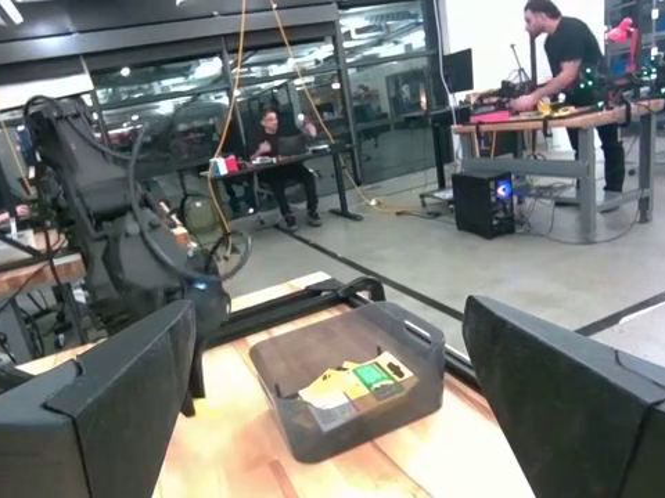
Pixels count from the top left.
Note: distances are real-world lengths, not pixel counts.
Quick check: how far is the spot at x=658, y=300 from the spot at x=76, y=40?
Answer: Roughly 4.51 m in a straight line.
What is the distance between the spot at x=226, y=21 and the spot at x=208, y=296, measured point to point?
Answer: 4.45 m or so.
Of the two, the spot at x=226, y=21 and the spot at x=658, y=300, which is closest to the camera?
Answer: I'd say the spot at x=658, y=300.
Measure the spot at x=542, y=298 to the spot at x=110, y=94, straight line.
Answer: I'd say 3.97 m.
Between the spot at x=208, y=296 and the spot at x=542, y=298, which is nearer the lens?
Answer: the spot at x=208, y=296
